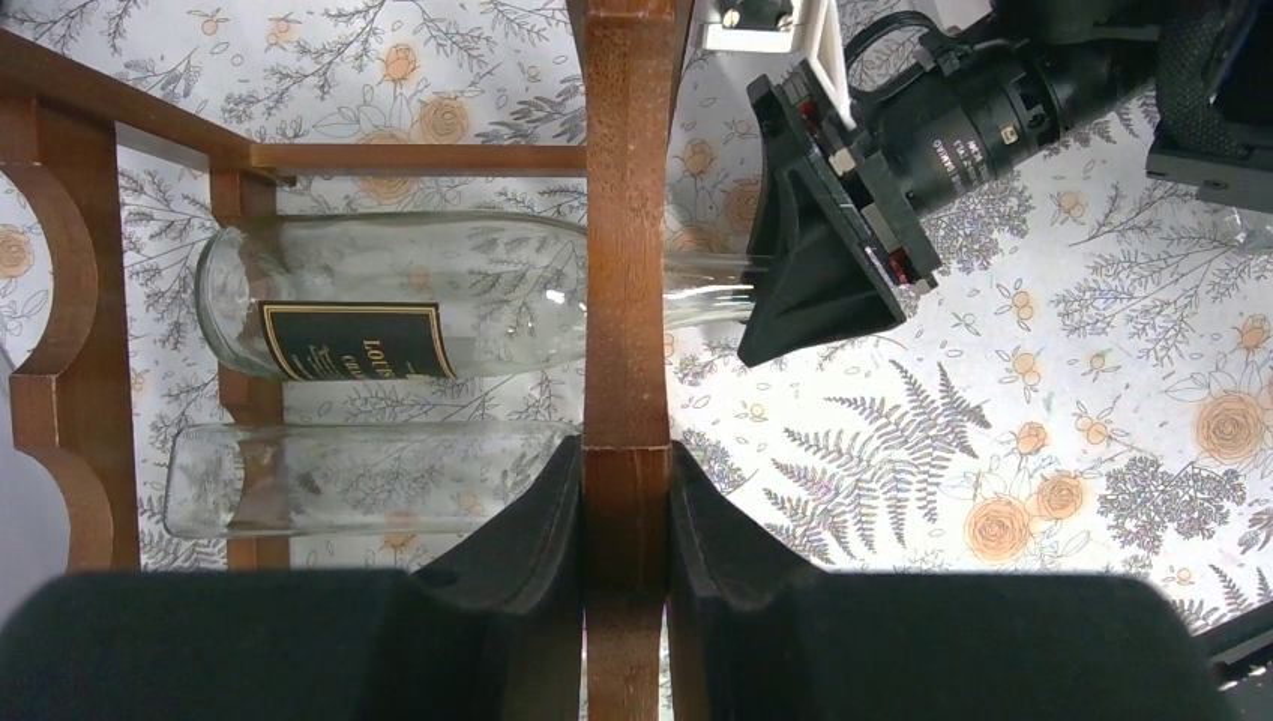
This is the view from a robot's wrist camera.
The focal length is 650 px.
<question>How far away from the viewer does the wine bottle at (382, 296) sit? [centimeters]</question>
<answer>The camera is 27.1 centimeters from the wine bottle at (382, 296).</answer>
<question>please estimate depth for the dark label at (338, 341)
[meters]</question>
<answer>It's roughly 0.269 meters from the lens.</answer>
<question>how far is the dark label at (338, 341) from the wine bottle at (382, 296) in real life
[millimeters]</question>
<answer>I get 26 millimeters.</answer>
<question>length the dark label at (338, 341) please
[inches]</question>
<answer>About 2.8 inches, I think.</answer>
